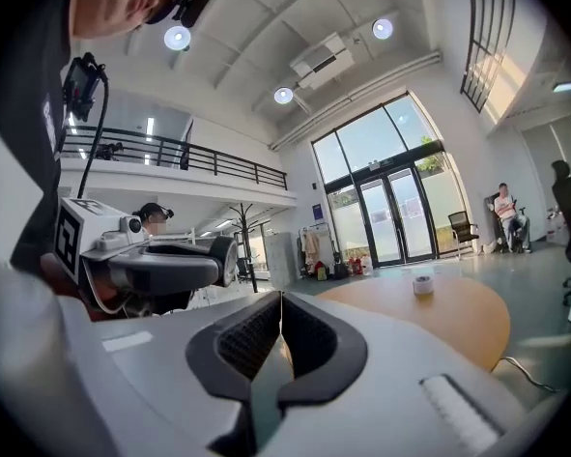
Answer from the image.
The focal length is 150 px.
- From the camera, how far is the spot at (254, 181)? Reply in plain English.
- About 4.18 meters from the camera.
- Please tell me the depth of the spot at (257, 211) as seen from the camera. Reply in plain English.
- Its depth is about 5.29 meters.
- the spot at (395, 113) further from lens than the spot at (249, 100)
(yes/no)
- no
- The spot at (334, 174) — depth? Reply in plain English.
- Close to 4.22 meters.
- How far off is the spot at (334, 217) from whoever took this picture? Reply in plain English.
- Around 4.29 meters.
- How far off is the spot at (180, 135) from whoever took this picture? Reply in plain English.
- That's 4.02 meters.
